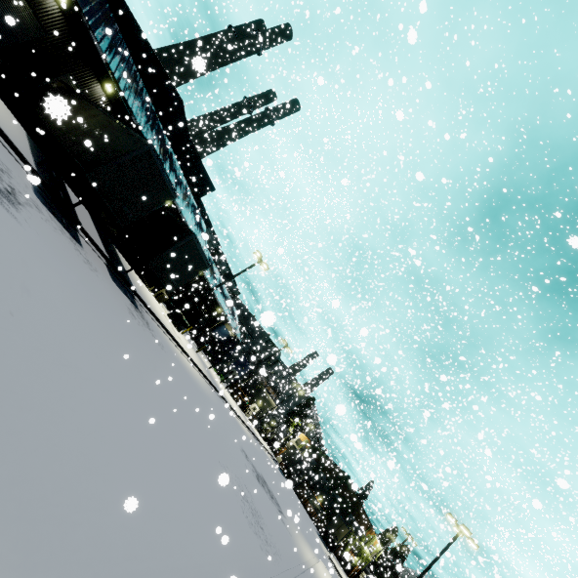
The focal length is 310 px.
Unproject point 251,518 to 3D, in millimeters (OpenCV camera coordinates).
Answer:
(-1555, 9403, 12816)

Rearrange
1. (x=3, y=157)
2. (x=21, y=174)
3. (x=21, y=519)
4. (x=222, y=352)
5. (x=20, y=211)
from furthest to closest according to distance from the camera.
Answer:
1. (x=222, y=352)
2. (x=21, y=174)
3. (x=3, y=157)
4. (x=20, y=211)
5. (x=21, y=519)

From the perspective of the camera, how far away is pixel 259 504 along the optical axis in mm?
16436

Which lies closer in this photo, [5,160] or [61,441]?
[61,441]

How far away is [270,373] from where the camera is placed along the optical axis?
205 feet

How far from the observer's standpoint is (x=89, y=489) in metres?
4.46

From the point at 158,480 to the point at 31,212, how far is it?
8.81 meters

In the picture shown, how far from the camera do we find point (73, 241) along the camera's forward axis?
1252cm

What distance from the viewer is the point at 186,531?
6619 mm

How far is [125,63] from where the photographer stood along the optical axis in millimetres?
20776

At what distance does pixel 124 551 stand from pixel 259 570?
7460 millimetres

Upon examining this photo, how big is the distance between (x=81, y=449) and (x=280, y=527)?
18026 mm

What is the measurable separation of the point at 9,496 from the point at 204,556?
5.07 m

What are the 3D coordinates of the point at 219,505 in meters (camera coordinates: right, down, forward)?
(-2.20, 6.79, 9.83)

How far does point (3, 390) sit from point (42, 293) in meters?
3.55

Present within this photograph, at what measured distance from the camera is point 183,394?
1478 centimetres

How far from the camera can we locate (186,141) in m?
28.3

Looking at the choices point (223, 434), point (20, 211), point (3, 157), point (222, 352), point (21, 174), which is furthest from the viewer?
point (222, 352)

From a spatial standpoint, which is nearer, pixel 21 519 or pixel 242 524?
pixel 21 519

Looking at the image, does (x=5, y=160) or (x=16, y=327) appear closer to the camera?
(x=16, y=327)

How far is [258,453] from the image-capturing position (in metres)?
33.8

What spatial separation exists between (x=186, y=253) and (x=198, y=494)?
11.7 m

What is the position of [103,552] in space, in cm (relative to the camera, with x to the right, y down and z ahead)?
(-239, 339, 404)
